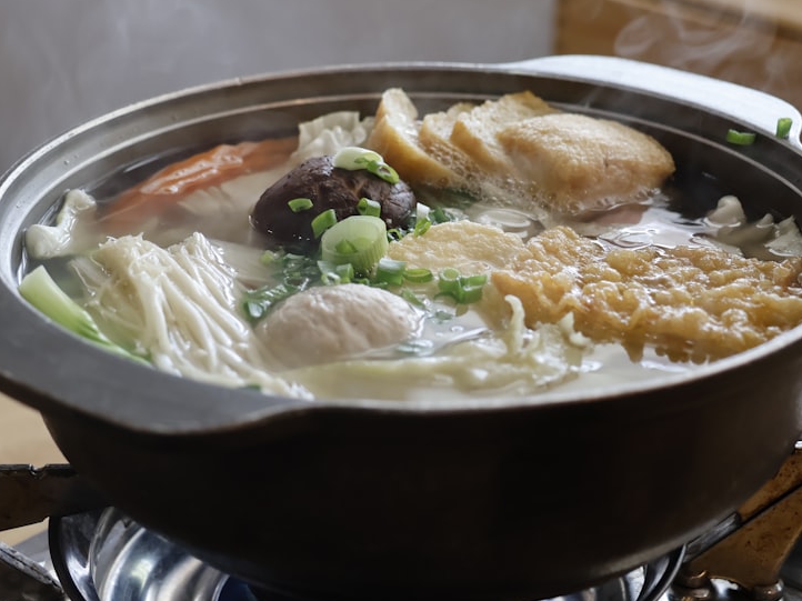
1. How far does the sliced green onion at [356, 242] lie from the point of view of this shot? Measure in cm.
Roughly 46.9 cm.
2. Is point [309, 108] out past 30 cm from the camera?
Yes.
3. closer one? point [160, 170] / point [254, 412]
Point [254, 412], I think.
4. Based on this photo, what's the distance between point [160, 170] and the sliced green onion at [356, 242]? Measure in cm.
About 8.4 cm.
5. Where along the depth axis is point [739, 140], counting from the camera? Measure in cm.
Maybe 49.8 cm.
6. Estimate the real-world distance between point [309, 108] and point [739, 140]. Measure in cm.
About 13.5 cm, straight-line.
